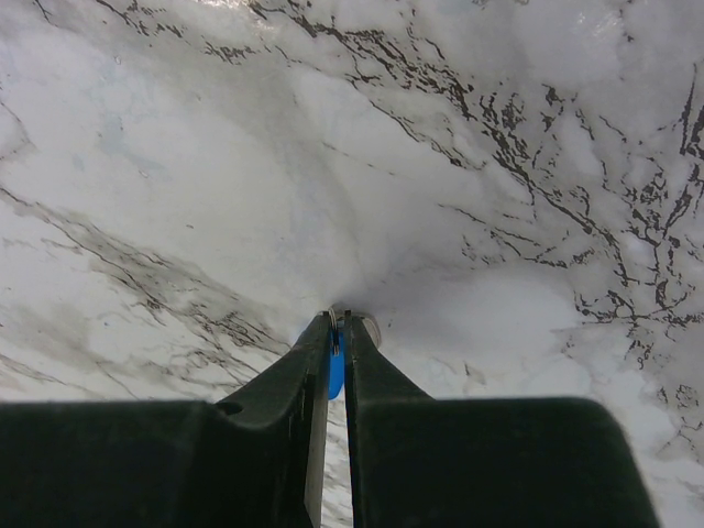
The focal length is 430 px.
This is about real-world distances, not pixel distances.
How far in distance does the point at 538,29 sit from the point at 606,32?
14 mm

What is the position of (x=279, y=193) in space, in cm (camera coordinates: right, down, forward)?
(-2.2, -2.2, 12.8)

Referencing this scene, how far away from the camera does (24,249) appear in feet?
0.55

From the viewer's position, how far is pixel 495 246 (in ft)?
0.41

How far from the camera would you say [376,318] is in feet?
0.51

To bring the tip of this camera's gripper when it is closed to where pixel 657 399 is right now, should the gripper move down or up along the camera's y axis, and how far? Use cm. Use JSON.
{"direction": "down", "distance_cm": 2.9}

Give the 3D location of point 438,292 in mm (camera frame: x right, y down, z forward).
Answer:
(27, 8, 141)

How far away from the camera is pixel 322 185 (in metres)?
0.12

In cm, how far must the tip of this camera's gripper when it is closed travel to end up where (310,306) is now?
1.4

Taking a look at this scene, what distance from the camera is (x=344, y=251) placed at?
138 millimetres

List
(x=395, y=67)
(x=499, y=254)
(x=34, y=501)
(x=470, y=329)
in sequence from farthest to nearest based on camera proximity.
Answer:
(x=470, y=329) > (x=499, y=254) > (x=395, y=67) > (x=34, y=501)

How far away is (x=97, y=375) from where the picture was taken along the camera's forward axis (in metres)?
0.22

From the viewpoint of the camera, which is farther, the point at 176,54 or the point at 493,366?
the point at 493,366

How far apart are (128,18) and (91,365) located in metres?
0.17

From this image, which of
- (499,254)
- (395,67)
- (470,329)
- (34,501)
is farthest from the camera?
(470,329)

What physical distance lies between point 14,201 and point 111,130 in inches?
2.30

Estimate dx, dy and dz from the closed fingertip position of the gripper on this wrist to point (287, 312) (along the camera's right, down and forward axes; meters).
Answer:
(-0.019, -0.002, 0.013)

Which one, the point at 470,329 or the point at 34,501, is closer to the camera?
the point at 34,501

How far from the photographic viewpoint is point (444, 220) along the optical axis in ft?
0.41

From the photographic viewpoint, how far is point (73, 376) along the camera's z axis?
22.5 centimetres

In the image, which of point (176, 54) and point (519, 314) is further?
point (519, 314)

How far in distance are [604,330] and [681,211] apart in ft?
0.15

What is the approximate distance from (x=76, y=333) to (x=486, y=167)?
193mm

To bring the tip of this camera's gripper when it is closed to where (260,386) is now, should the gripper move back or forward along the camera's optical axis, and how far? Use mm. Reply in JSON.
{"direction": "back", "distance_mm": 62}

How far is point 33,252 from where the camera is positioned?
0.17 meters

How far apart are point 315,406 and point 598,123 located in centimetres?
9.7

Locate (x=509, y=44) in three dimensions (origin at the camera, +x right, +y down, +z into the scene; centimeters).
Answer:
(3.4, -4.8, 9.3)
